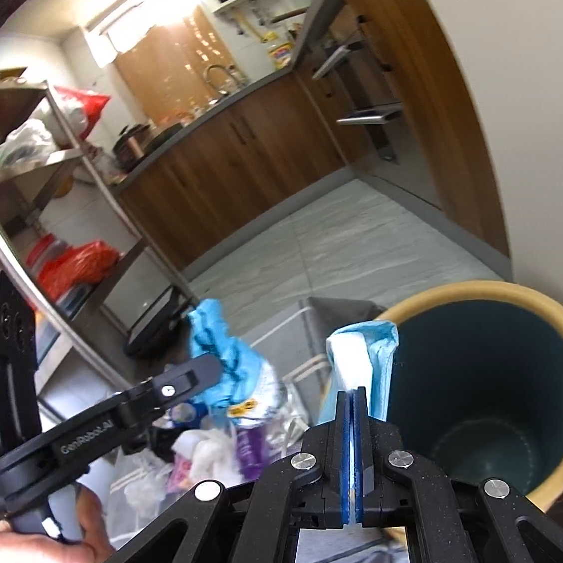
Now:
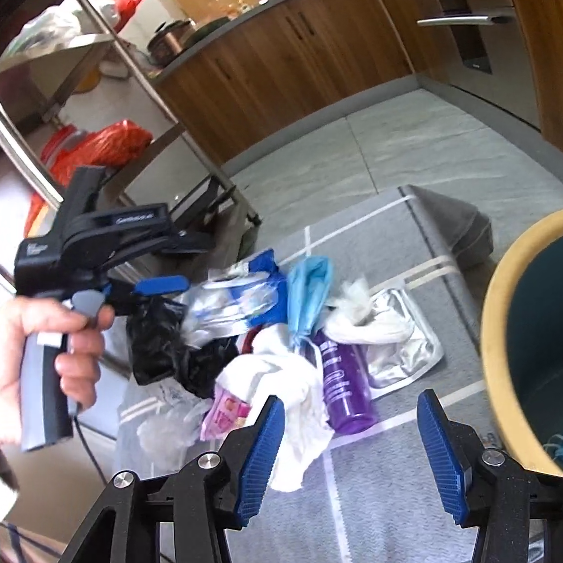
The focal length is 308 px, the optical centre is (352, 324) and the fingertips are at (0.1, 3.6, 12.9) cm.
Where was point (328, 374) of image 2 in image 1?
[240, 442]
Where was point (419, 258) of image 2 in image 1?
[305, 358]
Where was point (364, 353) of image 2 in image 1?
[264, 428]
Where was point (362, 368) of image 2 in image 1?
[263, 438]
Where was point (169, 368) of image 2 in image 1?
[145, 442]
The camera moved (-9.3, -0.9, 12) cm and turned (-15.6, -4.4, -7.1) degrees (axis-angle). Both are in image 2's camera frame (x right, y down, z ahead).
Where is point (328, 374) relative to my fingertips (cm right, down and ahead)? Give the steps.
Match in image 1: (240, 442)
Lens distortion: too large to triangulate
Depth by eye ≈ 22.4 cm
Right of the camera = (x - centre x) · depth / focal length = (328 - 352) · 22.4 / 308 = -1.7 cm
Down from the camera = (y - centre y) · depth / focal length = (374 - 324) · 22.4 / 308 = 3.6 cm
Offset = (right, down, depth) - fingertips = (-1.7, 3.6, 22.4) - (0.1, 3.6, 12.9) = (-1.8, 0.0, 9.5) cm
If I closed now, would that point be between the fingertips? no
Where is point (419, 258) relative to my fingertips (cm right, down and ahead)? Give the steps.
Match in image 1: (305, 358)
Lens distortion: small
With the camera's turn undone = (305, 358) rotated by (15.6, 4.4, 7.1) degrees = (330, 269)
Parallax in x = 330 - 419 = -89 px
Pixels from centre = 330 - 352 = -22 px
Depth = (focal length · move right - pixels from centre · move ahead) / parallax = (308 · (-9.3) - (-22) · 12) / (-89) = (-2864.4 - (-264)) / (-89) = -2600.4 / (-89) = 29.2 cm
Right of the camera ≈ 6.5 cm
Down from the camera ≈ -6.5 cm
Offset = (right, down, depth) - fingertips = (6.5, -6.5, 29.2) - (0.1, 3.6, 12.9) = (6.4, -10.1, 16.3) cm
If I closed now, would that point be between the fingertips? no
